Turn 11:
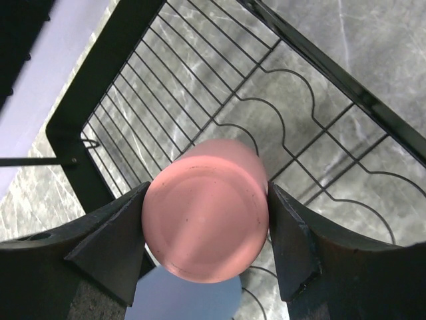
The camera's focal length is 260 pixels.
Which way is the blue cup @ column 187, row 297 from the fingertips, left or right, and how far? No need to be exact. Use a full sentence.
The arm's lateral step to align the jaws with the blue cup @ column 187, row 297 is 2 cm to the left.
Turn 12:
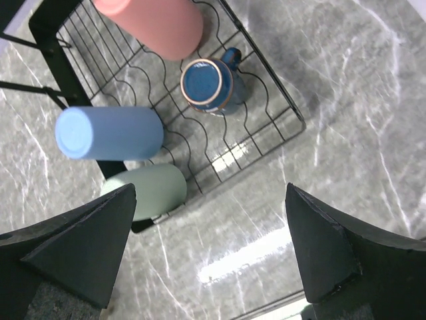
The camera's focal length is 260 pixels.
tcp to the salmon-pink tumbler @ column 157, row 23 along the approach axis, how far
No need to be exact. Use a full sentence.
The fingertips would draw even with the salmon-pink tumbler @ column 157, row 23 after a forward move of 23 cm.
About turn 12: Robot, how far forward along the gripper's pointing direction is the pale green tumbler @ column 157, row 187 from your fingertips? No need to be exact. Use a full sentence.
Moving straight along its axis, the tool tip reaches the level of the pale green tumbler @ column 157, row 187 after 11 cm.
